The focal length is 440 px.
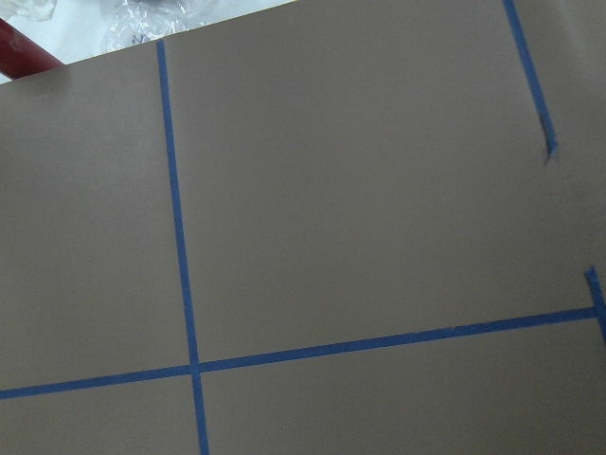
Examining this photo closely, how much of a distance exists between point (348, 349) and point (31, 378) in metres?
0.367

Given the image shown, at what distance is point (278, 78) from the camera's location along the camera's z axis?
50.3 centimetres

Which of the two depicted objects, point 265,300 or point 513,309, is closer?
point 513,309

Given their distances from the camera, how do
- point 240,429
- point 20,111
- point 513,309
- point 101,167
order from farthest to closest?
point 20,111, point 101,167, point 240,429, point 513,309

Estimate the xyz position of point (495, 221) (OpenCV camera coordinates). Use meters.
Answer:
(0.189, -0.009, 0.432)

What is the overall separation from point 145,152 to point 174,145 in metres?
0.038

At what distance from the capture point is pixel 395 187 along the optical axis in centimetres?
45.7

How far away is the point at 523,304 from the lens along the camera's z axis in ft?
1.363

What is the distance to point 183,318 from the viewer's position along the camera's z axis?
479mm

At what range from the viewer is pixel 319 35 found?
19.74 inches

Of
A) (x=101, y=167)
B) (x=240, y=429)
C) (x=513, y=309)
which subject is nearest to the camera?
(x=513, y=309)

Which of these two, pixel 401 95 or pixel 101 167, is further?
pixel 101 167

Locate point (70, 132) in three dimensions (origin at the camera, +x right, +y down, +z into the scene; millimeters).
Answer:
(-289, -122, 547)

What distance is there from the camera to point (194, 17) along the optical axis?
65.4cm

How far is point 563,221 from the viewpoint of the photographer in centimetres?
42.0

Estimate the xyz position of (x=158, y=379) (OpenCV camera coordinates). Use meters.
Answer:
(-0.156, 0.161, 0.474)

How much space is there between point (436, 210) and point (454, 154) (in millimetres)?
62

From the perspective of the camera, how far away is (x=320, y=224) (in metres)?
0.466

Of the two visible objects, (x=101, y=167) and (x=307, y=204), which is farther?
(x=101, y=167)

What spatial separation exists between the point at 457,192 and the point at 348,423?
0.826ft

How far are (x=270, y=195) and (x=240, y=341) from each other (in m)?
0.159

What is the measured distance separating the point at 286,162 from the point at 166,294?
0.197 m

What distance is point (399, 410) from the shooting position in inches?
16.62
